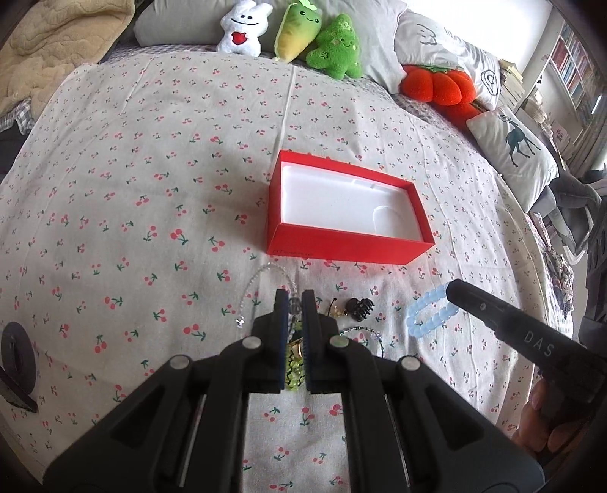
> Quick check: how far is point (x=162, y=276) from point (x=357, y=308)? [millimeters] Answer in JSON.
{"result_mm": 179}
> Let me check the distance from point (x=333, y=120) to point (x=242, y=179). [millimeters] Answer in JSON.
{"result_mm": 215}
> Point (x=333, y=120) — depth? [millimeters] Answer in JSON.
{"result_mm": 365}
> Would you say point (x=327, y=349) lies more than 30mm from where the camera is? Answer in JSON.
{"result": true}
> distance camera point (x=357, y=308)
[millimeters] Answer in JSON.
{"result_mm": 206}
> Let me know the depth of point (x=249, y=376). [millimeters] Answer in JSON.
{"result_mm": 65}
